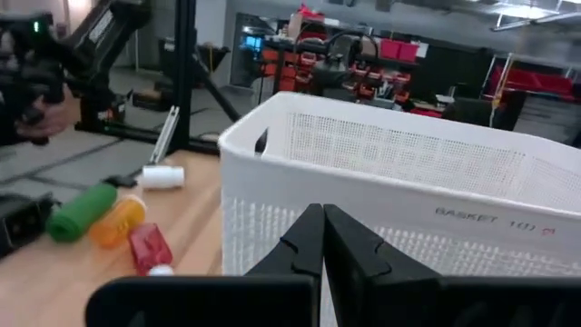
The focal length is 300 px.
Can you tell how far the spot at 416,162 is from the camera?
405 mm.
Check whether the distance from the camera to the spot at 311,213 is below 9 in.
Yes.
